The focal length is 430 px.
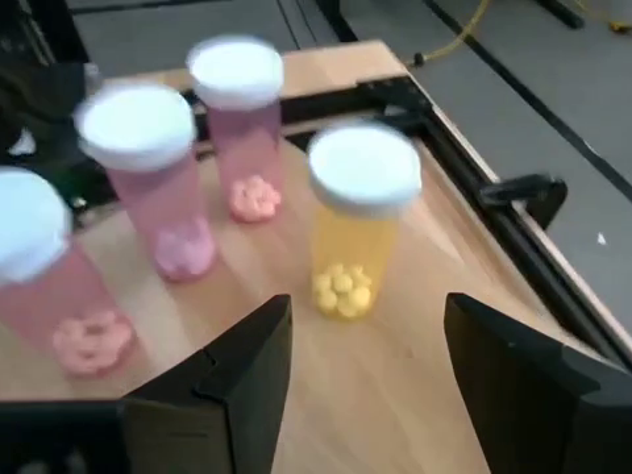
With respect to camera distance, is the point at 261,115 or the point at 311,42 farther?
the point at 311,42

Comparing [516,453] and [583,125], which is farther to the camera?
[583,125]

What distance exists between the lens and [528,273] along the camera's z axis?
32.6 cm

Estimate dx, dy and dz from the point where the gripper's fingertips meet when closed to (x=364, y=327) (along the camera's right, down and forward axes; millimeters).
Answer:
(0, 11, 30)

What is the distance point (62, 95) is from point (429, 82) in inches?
72.03

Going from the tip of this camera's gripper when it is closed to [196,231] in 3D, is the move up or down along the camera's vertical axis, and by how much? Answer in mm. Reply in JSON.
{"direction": "up", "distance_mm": 20}

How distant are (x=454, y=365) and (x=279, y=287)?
0.068 m

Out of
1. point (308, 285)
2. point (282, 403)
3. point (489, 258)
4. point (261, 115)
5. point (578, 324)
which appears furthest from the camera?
point (489, 258)

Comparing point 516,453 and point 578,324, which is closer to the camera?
point 516,453

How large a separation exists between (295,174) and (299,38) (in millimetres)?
2227

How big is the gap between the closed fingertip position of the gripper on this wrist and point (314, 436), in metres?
0.041

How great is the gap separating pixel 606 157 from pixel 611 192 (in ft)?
0.684

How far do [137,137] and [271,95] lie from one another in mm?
39

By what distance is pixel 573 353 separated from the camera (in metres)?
0.070

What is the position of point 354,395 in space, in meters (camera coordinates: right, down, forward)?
(0.012, 0.047, 0.125)

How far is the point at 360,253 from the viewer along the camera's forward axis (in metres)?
0.118

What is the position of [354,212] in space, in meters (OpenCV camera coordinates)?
(0.009, -0.006, 0.098)

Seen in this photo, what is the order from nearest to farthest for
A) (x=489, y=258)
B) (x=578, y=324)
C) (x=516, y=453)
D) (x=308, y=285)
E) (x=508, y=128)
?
(x=516, y=453)
(x=308, y=285)
(x=578, y=324)
(x=489, y=258)
(x=508, y=128)

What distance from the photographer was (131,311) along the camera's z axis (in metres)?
0.141

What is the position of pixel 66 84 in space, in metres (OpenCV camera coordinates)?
(-0.239, -0.146, 0.417)

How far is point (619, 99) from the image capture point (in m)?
1.953

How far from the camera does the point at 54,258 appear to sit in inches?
3.60

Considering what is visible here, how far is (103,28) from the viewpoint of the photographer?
7.059 feet

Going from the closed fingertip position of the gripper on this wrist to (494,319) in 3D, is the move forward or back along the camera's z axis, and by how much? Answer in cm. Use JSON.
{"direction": "back", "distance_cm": 2.3}

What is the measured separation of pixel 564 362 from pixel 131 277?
5.18 inches

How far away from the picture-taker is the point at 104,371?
12.8 cm

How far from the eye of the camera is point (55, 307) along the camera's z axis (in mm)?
106
